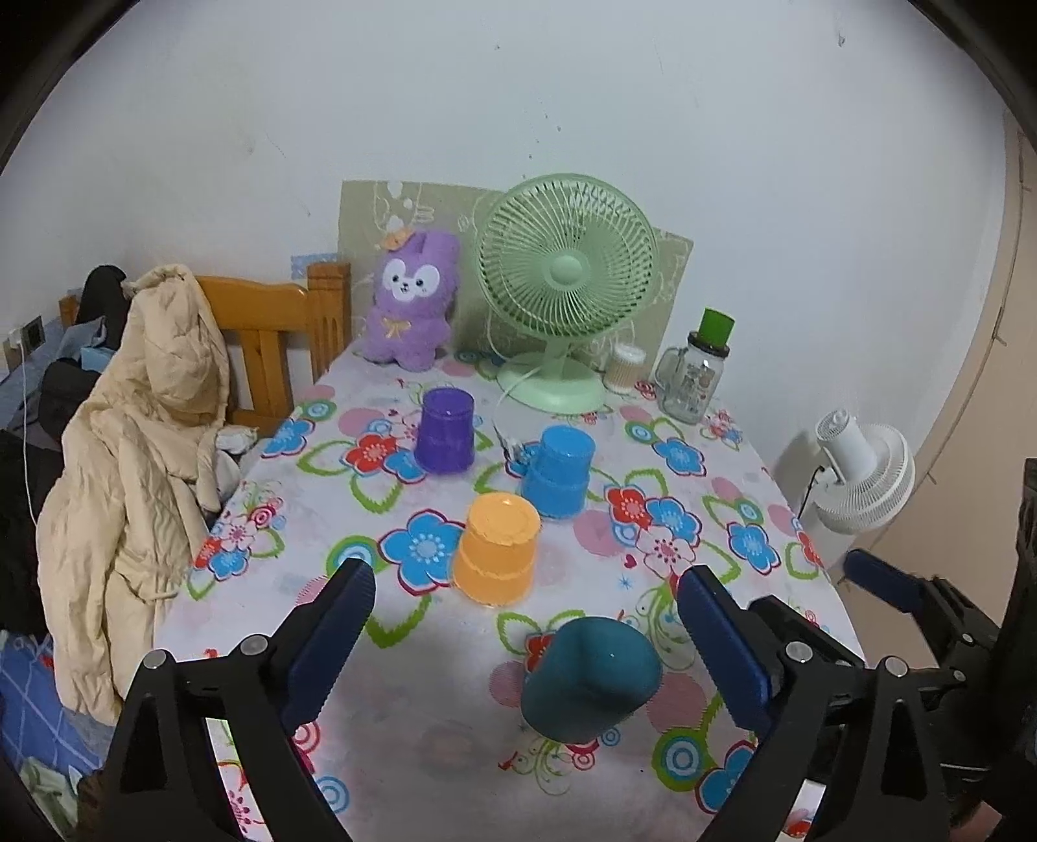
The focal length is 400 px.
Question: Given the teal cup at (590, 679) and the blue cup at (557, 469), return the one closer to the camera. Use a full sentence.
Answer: Between the teal cup at (590, 679) and the blue cup at (557, 469), the one that comes first in depth is the teal cup.

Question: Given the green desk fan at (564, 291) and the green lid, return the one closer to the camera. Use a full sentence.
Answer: Between the green desk fan at (564, 291) and the green lid, the one that comes first in depth is the green desk fan.

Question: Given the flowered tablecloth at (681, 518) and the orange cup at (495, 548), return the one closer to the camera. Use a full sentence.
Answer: Between the flowered tablecloth and the orange cup at (495, 548), the one that comes first in depth is the orange cup.

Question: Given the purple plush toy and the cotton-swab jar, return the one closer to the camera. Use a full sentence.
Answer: Between the purple plush toy and the cotton-swab jar, the one that comes first in depth is the purple plush toy.

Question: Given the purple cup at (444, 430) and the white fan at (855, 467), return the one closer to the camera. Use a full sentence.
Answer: Between the purple cup at (444, 430) and the white fan at (855, 467), the one that comes first in depth is the purple cup.

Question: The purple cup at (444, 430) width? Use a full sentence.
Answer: The breadth of the purple cup at (444, 430) is about 2.3 inches.

